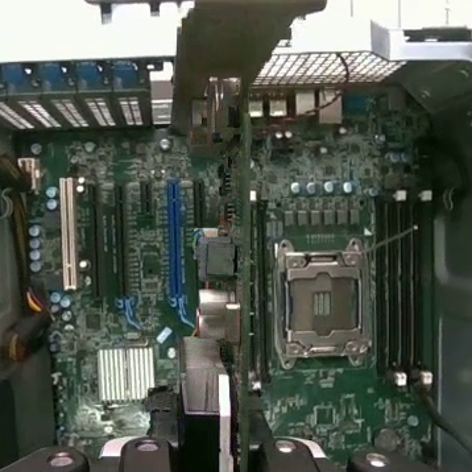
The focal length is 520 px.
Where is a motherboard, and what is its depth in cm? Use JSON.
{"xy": [131, 244], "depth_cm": 41.2}
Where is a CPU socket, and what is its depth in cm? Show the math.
Position in the image: (322, 293)
Endpoints: (321, 251), (323, 357)
Size in pixels = √((323 - 321)² + (357 - 251)²) = 106 px
Real size ≈ 8.4 cm
Distance = focal length × real size / size in pixels = 520 × 8.4 / 106 = 41.2 cm
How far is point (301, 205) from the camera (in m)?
0.413
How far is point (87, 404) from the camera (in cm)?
41.7
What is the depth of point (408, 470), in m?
0.100
